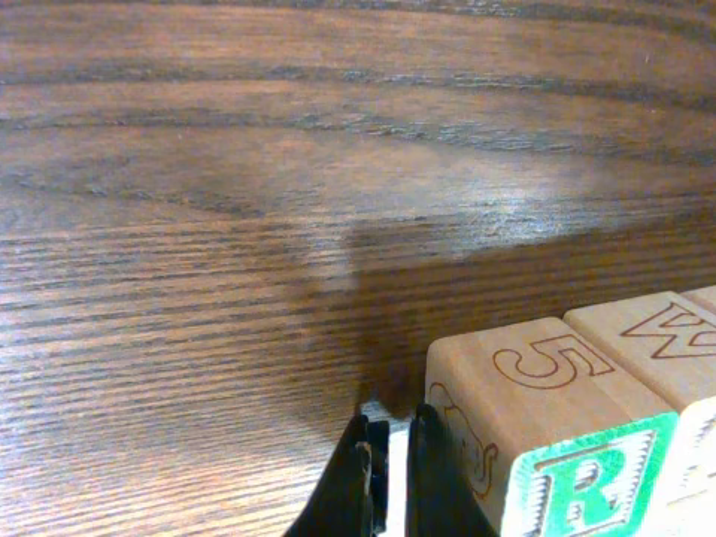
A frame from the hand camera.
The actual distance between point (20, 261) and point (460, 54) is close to 6.9cm.
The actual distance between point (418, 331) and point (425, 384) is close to 1.3cm.
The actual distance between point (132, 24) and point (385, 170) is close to 3.9cm.
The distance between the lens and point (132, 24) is 6.0cm.
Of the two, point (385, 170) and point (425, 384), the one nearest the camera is point (385, 170).
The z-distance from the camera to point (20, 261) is 6.8cm.
